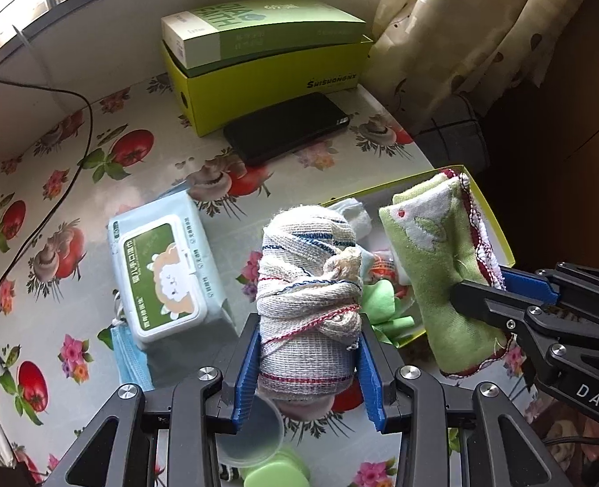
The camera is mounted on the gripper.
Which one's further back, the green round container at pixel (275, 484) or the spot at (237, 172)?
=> the spot at (237, 172)
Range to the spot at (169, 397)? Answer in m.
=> 0.068 m
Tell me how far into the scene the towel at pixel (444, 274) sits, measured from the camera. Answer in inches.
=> 5.0 in
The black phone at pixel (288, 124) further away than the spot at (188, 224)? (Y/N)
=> Y
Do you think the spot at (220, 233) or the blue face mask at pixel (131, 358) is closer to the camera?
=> the blue face mask at pixel (131, 358)
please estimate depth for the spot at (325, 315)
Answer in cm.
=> 9.5 cm
